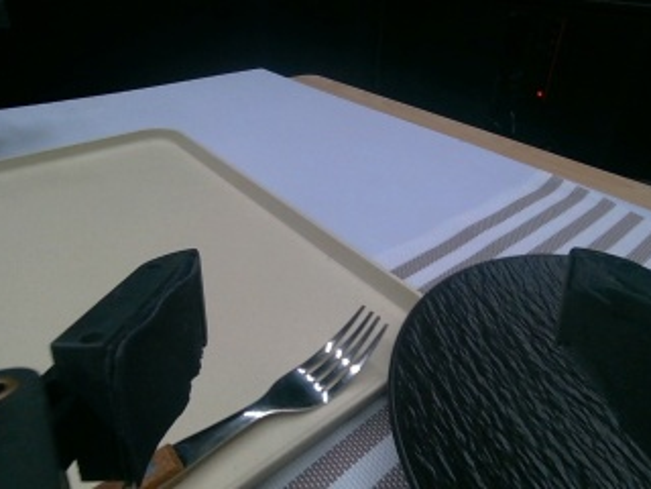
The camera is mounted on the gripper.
Input: Estimate the distance between the camera and the plate at column 491, row 396.
A. 51.8 cm
B. 19.0 cm
C. 31.4 cm
Output: B
Input: Estimate the distance that separates the plate at column 491, row 396 and the tray at column 64, row 233.
A. 7.3 cm
B. 14.6 cm
C. 29.3 cm
Output: C
Input: what is the distance from camera to the tray at column 64, row 233 minus the distance to the fork at column 318, row 382
A. 19.1 cm
B. 5.7 cm
C. 10.4 cm
D. 3.1 cm
Output: C
